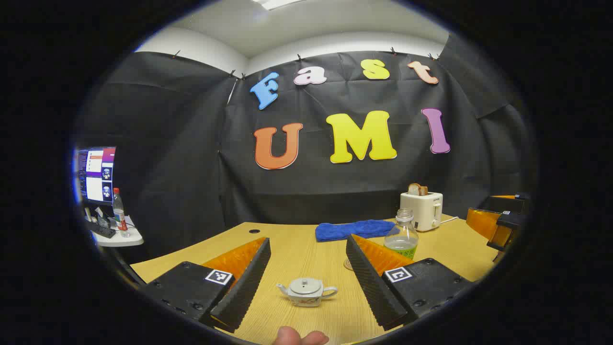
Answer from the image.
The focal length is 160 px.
Depth reading at the surface at x=329, y=255? Round it.

15 inches

What's the z-distance of the surface at x=328, y=68 from the camera? Round it.

31 inches

Say the depth of the surface at x=241, y=210. Round it.

34 inches

